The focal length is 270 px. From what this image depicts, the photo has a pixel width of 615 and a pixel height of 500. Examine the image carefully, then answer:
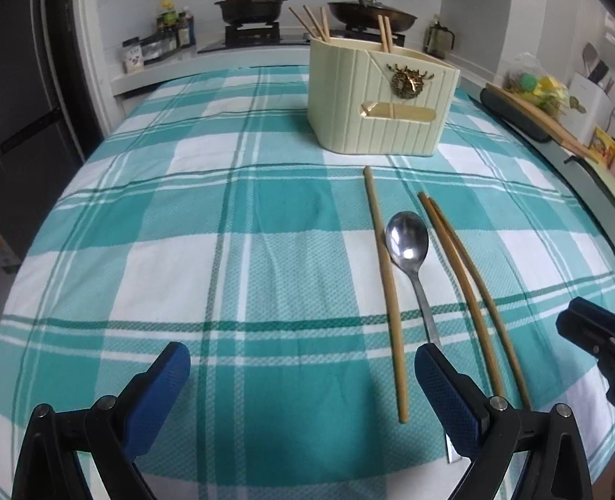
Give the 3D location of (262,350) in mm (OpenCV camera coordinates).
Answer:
(-26, 58, 148)

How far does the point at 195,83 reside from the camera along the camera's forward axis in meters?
0.51

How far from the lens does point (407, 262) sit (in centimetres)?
18.9

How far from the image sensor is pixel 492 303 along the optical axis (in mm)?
171

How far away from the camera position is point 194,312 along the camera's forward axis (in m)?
0.16

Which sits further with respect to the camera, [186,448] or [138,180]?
[138,180]

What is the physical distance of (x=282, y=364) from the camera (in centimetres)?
14.3

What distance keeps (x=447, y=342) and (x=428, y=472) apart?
0.278 feet

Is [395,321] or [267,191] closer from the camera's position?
[395,321]

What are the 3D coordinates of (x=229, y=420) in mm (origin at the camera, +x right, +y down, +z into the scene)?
(-42, 90, 119)

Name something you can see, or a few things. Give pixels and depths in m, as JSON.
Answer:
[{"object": "single chopstick", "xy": [390, 284], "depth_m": 0.179}, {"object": "cream utensil holder", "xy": [378, 101], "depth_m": 0.245}, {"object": "metal spoon", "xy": [408, 245], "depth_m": 0.189}]

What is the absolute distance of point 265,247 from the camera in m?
0.20

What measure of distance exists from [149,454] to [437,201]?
1.018 ft

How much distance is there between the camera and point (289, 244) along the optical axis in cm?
20.3

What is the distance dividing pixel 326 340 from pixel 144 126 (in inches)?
17.31

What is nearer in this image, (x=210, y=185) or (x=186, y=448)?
(x=186, y=448)

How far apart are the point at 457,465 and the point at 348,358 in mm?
99

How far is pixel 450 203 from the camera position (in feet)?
0.82
